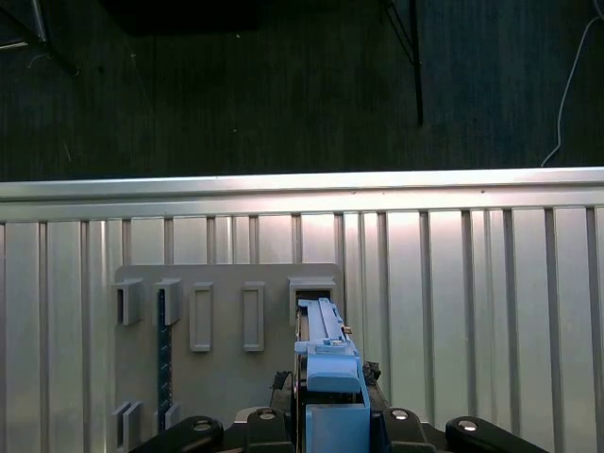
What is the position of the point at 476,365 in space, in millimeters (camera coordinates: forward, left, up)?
(344, -161, -125)

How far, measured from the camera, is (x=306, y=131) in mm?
1169

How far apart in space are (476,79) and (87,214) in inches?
48.35

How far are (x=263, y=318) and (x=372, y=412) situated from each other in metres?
0.218

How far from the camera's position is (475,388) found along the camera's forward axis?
1.127ft

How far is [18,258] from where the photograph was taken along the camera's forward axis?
0.344 m

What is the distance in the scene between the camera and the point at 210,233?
347mm

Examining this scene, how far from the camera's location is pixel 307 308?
0.821ft

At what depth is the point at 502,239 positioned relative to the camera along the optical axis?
349 millimetres

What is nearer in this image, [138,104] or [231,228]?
[231,228]

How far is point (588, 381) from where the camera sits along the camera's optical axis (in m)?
0.344

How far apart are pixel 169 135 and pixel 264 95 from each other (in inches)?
12.77

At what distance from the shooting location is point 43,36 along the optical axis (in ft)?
3.493

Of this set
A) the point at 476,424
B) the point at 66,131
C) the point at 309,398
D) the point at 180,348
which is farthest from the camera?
the point at 66,131

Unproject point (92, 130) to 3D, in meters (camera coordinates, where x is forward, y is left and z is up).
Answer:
(1.169, 0.665, 0.317)

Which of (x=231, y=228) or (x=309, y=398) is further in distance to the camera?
(x=231, y=228)

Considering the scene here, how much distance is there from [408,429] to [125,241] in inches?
12.42
